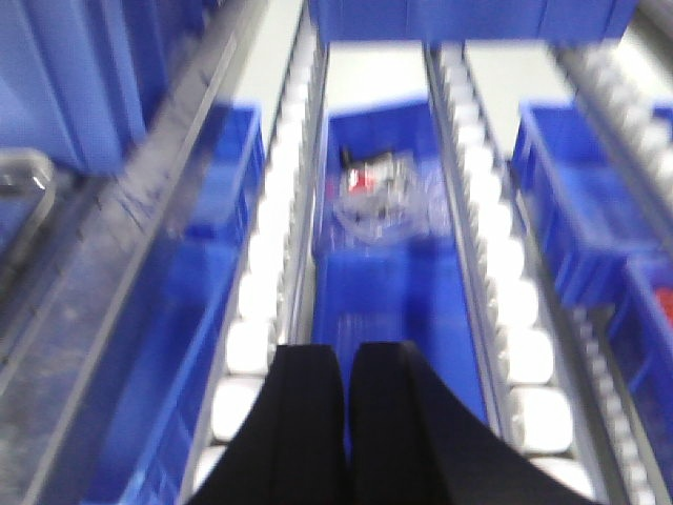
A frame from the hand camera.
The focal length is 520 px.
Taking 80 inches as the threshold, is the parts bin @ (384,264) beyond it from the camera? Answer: no
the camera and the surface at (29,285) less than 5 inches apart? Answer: no
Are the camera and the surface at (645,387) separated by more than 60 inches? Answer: no
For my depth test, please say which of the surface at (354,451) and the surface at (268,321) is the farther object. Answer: the surface at (268,321)
